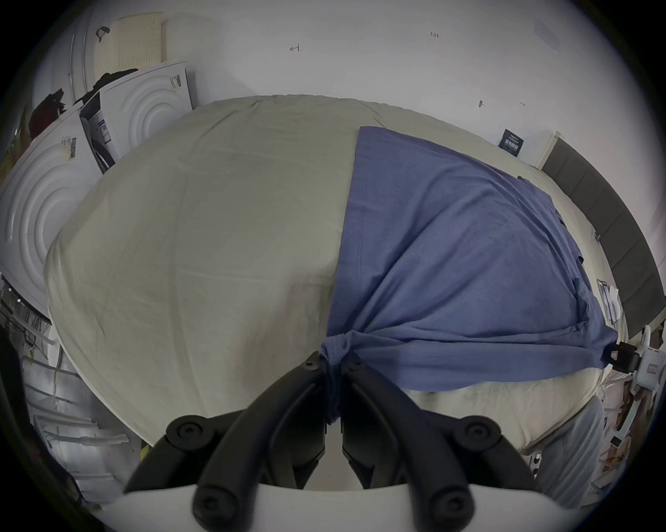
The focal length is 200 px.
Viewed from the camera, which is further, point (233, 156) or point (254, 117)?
point (254, 117)

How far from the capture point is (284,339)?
13.9 centimetres

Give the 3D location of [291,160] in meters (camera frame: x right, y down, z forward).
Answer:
(-0.063, -0.160, 0.264)

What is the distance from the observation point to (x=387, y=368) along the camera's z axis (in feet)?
0.410

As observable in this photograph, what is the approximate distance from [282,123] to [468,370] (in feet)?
1.755

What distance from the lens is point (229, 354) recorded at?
129mm

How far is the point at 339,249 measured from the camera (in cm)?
18.3

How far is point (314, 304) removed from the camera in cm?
15.5

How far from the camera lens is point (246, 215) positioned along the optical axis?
0.199 m

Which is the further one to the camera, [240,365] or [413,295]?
[413,295]

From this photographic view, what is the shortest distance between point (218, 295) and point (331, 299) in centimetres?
9.9

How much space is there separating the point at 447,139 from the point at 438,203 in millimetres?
419

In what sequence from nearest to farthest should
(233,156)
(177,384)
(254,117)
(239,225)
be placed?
(177,384) < (239,225) < (233,156) < (254,117)

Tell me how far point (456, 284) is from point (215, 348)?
0.220 m

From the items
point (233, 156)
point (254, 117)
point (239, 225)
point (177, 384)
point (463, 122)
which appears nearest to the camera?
point (177, 384)

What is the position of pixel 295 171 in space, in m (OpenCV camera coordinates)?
(-0.052, -0.131, 0.247)

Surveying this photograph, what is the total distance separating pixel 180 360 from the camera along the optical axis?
120 millimetres

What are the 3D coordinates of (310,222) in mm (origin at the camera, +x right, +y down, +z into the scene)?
(-23, -46, 198)

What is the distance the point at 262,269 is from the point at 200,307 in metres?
0.066

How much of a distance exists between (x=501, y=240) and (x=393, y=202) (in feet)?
0.531

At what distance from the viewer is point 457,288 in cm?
16.4

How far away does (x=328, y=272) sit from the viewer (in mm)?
170

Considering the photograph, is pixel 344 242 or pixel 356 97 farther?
pixel 356 97
